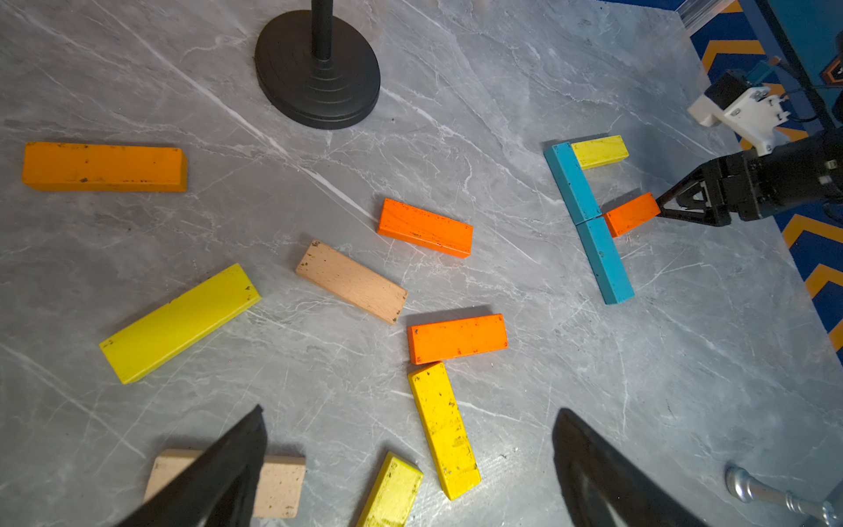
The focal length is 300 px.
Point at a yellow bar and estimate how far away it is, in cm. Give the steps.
Position in the image: (142, 346)
Edges: (168, 303), (193, 343)
Span in pixels = sqrt((193 - 168)^2 + (343 - 303)^2) = 47 px
Actual span ≈ 3.0 cm
Depth = focal length * actual span / span in pixels = 300 * 3.0 / 47 = 19.1 cm
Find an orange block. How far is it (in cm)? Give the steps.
Position in the image: (408, 224)
Edges: (381, 215), (471, 241)
Span in pixels = sqrt((471 - 381)^2 + (241 - 215)^2) = 94 px
Actual span ≈ 8.7 cm
Depth = focal length * actual span / span in pixels = 300 * 8.7 / 94 = 27.8 cm
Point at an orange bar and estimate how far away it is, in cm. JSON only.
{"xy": [639, 211], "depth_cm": 36.1}
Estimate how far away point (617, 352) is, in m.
0.32
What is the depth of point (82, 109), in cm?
22.3
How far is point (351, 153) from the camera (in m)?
0.28
